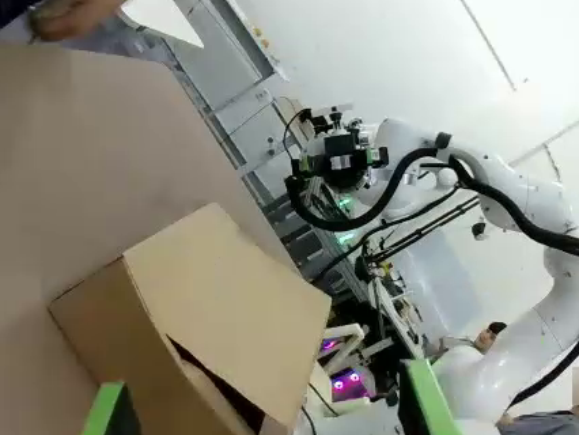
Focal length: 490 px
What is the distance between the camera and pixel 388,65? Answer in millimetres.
roughly 3854 mm
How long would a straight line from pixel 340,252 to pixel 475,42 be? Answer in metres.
roughly 2.412 m
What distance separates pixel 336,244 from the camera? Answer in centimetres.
roughly 247.0 cm
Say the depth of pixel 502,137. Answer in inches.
roughly 152.8 in
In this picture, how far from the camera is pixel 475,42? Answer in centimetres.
roughly 372.2 cm
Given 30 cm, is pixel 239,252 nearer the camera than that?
no
